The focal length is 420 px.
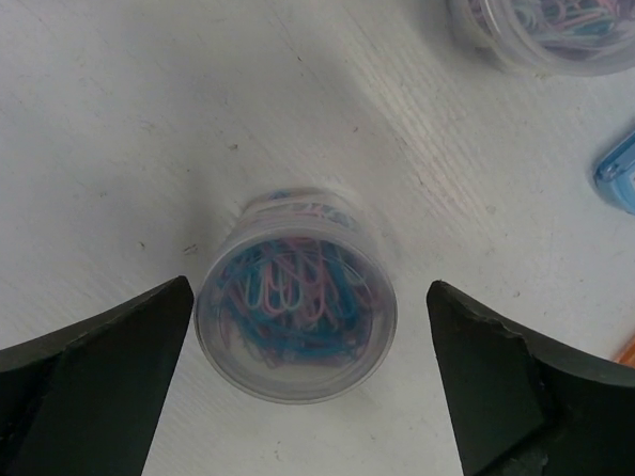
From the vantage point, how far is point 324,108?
0.153 m

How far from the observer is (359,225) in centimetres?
16.6

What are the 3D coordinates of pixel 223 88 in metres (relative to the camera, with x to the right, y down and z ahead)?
(-0.033, -0.054, 0.151)

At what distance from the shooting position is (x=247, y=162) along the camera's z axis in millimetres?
159

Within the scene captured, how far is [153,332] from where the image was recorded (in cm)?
11.7

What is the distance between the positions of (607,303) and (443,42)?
133mm

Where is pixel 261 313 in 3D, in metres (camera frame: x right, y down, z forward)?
(-0.017, 0.023, 0.127)

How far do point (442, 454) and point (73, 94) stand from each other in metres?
0.226

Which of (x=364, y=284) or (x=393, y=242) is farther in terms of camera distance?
(x=393, y=242)

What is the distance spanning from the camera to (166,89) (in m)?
0.151

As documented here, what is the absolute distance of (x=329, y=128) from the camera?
15.5cm

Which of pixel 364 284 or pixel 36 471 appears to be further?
pixel 364 284

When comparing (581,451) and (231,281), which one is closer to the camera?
(581,451)

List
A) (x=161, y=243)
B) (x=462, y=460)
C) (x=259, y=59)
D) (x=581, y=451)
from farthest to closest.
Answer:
1. (x=161, y=243)
2. (x=259, y=59)
3. (x=462, y=460)
4. (x=581, y=451)

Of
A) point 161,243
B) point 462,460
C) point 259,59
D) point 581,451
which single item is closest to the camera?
point 581,451

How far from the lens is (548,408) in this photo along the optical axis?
68 mm

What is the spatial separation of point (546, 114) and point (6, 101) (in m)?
0.198

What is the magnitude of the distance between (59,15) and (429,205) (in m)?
0.148

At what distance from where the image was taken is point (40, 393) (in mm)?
71

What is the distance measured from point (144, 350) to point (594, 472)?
10.1 cm

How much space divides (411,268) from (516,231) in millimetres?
45

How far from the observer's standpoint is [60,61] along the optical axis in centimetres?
14.8

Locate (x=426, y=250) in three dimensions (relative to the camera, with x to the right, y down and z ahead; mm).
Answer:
(45, 5, 171)
